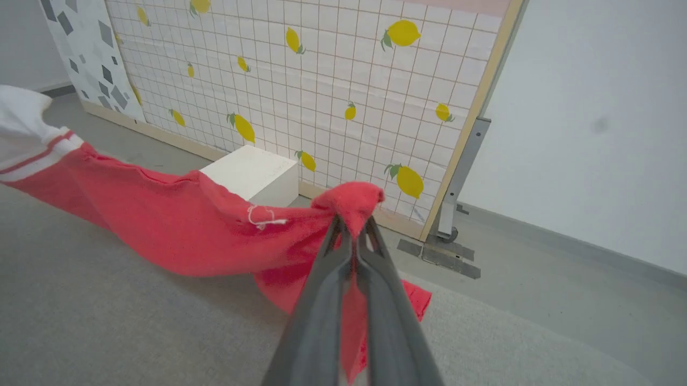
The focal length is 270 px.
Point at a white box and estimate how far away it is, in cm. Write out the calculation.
Pixel: (252, 171)
Opposite edges: (215, 161), (297, 190)
Size in pixels = sqrt((297 - 215)^2 + (190 - 161)^2) = 87 px
Physical size: about 28.0 cm
Distance = focal length * physical size / size in pixels = 270 * 28.0 / 87 = 86.9 cm
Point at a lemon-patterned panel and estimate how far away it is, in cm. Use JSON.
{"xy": [322, 80], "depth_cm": 69.9}
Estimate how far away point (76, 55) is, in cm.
110.7
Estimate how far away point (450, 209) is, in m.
0.877
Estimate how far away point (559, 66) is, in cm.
60.4
